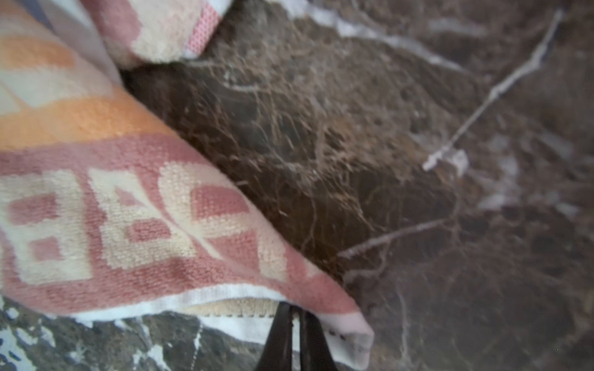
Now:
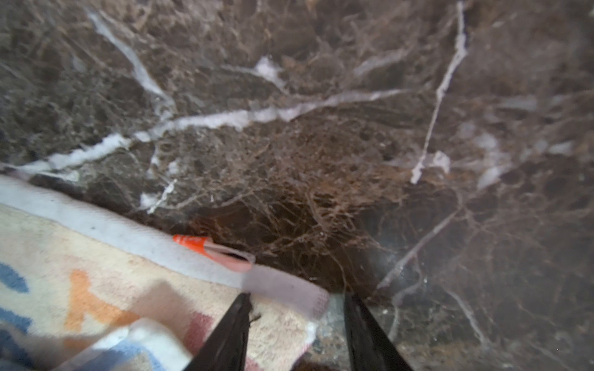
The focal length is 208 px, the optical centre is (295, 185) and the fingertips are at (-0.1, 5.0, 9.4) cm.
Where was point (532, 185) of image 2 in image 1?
[524, 231]
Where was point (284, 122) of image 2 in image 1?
[337, 35]
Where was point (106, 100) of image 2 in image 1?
out of view
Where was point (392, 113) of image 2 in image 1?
[442, 87]
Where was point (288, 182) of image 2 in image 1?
[310, 101]
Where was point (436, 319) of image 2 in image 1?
[374, 314]
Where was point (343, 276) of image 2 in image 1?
[312, 227]
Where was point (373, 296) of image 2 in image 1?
[329, 262]
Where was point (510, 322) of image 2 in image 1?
[436, 351]
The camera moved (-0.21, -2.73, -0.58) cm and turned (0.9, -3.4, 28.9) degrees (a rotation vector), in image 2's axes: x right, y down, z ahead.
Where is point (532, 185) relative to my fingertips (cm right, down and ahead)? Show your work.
Match in image 1: (524, 231)
Lens distortion: small
Without the rotation = (524, 231) rotated by (-0.9, 3.4, -28.9) degrees = (547, 110)
Shift in y = 110 − 185 = -75 px
Pixels from centre = 110 − 185 = -75 px
Depth = (focal length × move down − pixels from centre × move ahead) / shift = (208 × (-2.73) − (-75) × (-0.58)) / (-75) = (-567.84 − 43.5) / (-75) = -611.34 / (-75) = 8.2 cm
Right of the camera = (x − centre x) × depth / focal length = (532 − 295) × 8.2 / 208 = 9.3 cm
Down from the camera = (y − centre y) × depth / focal length = (185 − 185) × 8.2 / 208 = 0.0 cm
From the fingertips = (right, down, depth) − fingertips = (9.3, 0.0, 8.2) − (-0.1, 5.0, 9.4) = (9.4, -5.0, -1.2) cm
Between the fingers? no
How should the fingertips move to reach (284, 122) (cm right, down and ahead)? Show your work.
Match in image 1: (337, 35)
Lens distortion: small
Without the rotation = (337, 35) rotated by (-0.9, 3.4, -28.9) degrees = (272, 35)
Shift in y = 35 − 122 = -87 px
Pixels from centre = 35 − 185 = -150 px
Depth = (focal length × move down − pixels from centre × move ahead) / shift = (208 × (-2.73) − (-150) × (-0.58)) / (-87) = (-567.84 − 87) / (-87) = -654.84 / (-87) = 7.5 cm
Right of the camera = (x − centre x) × depth / focal length = (284 − 295) × 7.5 / 208 = -0.4 cm
Down from the camera = (y − centre y) × depth / focal length = (122 − 185) × 7.5 / 208 = -2.3 cm
From the fingertips = (right, down, depth) − fingertips = (-0.4, -2.3, 7.5) − (-0.1, 5.0, 9.4) = (-0.3, -7.3, -1.9) cm
Between the fingers? no
